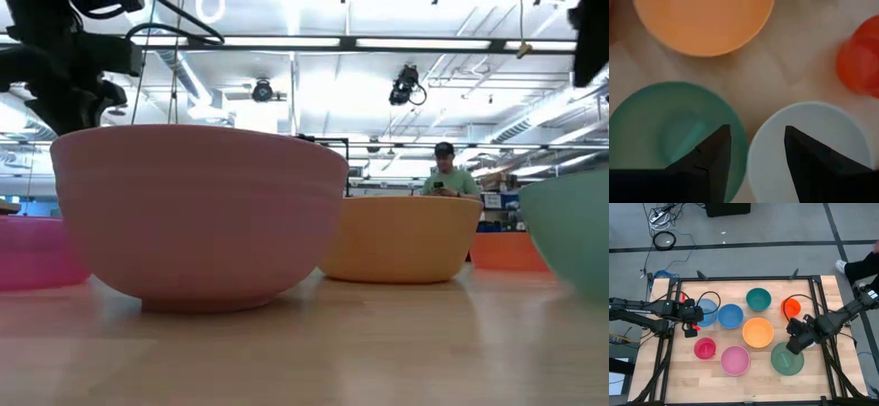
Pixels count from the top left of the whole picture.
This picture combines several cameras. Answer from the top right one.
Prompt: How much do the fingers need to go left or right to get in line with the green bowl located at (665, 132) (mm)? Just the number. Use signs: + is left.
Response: 115

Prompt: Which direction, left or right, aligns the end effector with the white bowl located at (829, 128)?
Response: right

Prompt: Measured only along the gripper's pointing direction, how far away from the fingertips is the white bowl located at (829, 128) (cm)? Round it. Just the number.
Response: 14

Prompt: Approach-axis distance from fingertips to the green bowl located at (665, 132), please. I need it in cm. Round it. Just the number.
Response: 13

